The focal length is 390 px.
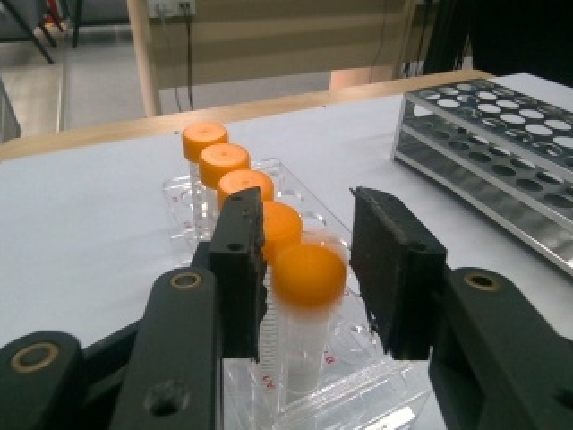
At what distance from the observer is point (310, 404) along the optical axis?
4.54 inches

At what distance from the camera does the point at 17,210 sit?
31.6 centimetres

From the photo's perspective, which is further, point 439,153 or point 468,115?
point 439,153

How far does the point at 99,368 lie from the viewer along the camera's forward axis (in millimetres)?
63

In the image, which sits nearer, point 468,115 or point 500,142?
point 500,142

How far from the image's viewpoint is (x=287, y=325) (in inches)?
3.86

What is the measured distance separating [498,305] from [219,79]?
1.664 meters

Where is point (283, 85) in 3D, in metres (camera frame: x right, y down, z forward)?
(-0.020, -0.829, 2.485)

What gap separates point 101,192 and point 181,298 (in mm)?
317

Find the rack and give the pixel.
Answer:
(341, 364)

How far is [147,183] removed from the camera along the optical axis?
0.357 metres

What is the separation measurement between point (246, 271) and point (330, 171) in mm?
323

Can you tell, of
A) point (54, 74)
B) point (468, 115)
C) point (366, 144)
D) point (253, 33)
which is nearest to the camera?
point (468, 115)

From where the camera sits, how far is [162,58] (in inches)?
58.11

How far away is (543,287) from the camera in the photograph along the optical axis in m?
0.275

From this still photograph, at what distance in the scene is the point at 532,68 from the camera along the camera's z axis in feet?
4.207

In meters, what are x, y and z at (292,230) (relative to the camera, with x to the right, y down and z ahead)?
(0.002, 0.004, 0.106)

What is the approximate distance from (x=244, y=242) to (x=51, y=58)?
3750 millimetres
